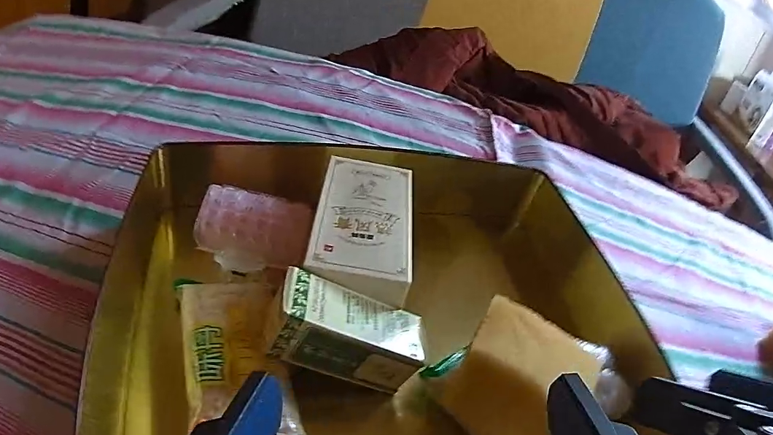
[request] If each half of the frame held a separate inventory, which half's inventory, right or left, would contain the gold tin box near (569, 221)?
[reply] right
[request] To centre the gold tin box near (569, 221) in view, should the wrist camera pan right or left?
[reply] right
